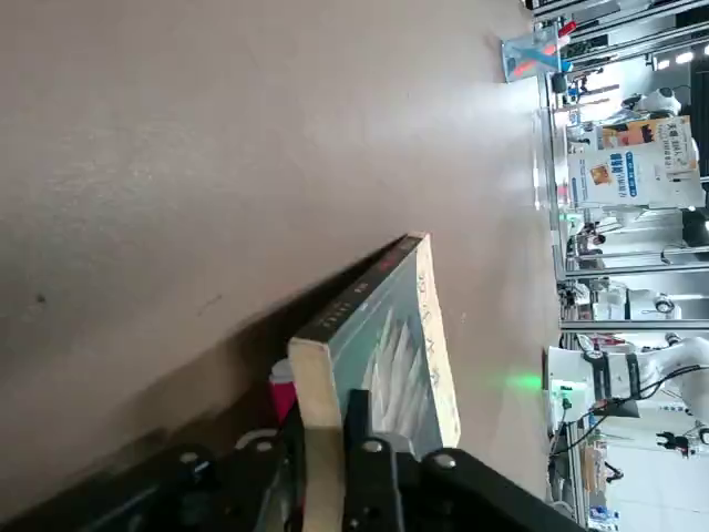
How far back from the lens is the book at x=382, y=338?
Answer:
0.187 m
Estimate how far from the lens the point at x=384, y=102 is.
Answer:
0.298 m
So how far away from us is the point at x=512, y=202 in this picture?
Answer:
0.803 m
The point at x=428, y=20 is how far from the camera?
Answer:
0.404 m
